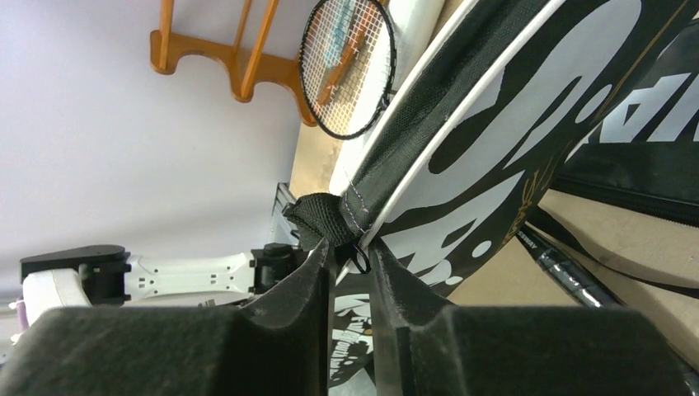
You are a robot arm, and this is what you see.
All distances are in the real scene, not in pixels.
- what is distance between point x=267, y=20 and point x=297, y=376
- Roughly 61.0 cm
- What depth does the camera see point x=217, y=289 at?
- Roughly 59.7 cm
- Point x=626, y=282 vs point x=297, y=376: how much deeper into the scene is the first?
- Roughly 22.5 cm
